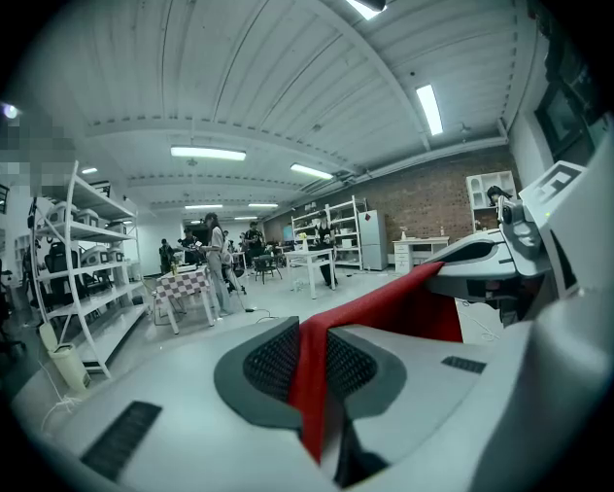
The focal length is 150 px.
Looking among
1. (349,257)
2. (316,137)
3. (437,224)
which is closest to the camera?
(316,137)

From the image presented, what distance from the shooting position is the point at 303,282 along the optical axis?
3585 millimetres

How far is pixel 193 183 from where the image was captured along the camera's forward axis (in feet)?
10.248

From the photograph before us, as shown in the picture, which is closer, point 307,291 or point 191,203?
point 307,291

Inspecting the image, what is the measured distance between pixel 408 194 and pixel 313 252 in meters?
3.043

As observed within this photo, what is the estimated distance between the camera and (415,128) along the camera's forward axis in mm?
2095

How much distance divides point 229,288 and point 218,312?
997mm

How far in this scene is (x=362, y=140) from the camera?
8.772 feet

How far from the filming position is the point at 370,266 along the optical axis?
384.9cm

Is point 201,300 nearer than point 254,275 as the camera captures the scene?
Yes

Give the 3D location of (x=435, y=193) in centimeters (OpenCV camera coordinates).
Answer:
(313.8, -129.3, 280.3)

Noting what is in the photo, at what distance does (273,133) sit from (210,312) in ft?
10.376

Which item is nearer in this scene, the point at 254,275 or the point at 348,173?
the point at 348,173

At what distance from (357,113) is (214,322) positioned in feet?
13.371

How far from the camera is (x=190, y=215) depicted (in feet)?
14.857

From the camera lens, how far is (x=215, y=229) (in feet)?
6.726

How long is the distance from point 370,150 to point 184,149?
382.1 cm

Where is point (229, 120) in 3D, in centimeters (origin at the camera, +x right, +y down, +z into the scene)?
(-119.3, -195.5, 170.5)

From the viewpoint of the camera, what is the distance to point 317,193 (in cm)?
506.0

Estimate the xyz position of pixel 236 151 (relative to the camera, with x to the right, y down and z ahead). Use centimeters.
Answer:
(-119.1, -161.0, 210.0)

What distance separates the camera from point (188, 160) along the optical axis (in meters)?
1.968

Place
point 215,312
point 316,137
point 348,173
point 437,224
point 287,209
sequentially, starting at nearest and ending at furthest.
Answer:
point 215,312 → point 316,137 → point 437,224 → point 348,173 → point 287,209

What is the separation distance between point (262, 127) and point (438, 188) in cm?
404.8
